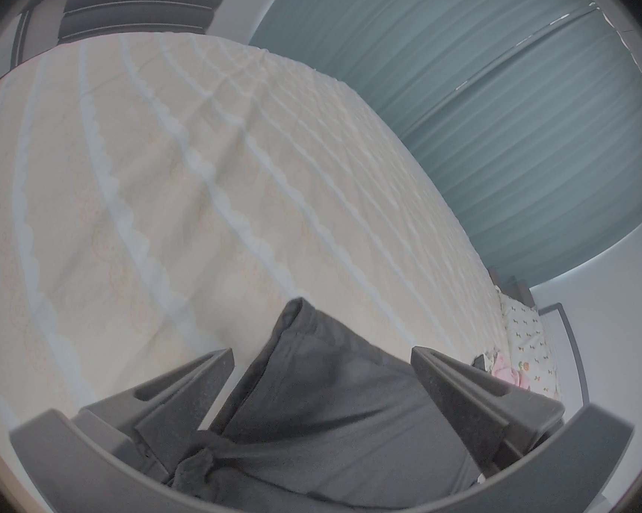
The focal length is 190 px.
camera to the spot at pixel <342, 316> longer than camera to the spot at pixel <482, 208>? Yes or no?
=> No.
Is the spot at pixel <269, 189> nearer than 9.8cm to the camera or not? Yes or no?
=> No.
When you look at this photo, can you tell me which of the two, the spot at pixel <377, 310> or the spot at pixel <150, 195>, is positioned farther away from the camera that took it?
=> spot at pixel <377, 310>
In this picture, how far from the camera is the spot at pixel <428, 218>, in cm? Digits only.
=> 51.6
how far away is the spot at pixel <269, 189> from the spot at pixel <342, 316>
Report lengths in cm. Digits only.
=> 14.3
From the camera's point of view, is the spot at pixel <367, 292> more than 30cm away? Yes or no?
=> No.
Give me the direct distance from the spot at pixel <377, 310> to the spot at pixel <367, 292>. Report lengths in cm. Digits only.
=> 2.5
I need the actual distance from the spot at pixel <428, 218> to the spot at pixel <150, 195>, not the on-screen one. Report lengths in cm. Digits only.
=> 60.1
